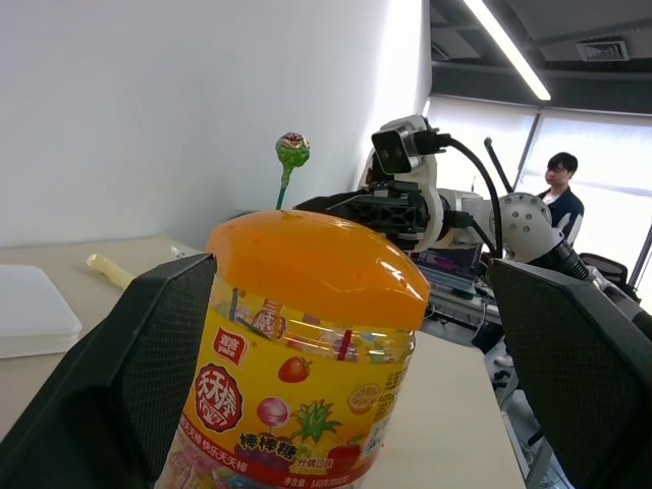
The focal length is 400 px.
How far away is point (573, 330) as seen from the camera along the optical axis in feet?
0.23

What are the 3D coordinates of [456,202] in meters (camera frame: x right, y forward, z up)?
(0.123, 0.379, 0.041)

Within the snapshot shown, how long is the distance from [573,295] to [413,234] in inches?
10.24

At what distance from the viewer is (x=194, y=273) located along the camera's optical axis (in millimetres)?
86

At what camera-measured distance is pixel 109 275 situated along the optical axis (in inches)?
22.21

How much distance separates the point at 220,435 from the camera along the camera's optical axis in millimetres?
194

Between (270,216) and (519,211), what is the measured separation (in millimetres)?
278

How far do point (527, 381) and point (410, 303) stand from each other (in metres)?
0.11

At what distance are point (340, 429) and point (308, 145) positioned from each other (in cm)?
20.6

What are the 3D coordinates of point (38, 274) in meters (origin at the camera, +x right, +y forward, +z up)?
(-0.349, 0.487, -0.035)

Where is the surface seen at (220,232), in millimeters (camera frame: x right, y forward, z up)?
(-55, 215, 7)

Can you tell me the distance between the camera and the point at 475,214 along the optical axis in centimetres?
38.6

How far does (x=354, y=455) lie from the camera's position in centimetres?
20.3

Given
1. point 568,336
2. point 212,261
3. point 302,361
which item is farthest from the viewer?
point 302,361

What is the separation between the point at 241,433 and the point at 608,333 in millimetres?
170

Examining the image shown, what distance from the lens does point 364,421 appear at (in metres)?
0.20

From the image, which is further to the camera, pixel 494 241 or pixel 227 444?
pixel 494 241

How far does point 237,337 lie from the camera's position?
0.19 metres

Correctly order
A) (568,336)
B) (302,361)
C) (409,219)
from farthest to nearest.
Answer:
(409,219), (302,361), (568,336)

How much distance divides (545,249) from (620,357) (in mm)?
373

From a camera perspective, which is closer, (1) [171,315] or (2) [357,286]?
(1) [171,315]

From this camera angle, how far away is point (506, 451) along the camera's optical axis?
452 mm

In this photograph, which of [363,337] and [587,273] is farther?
[587,273]
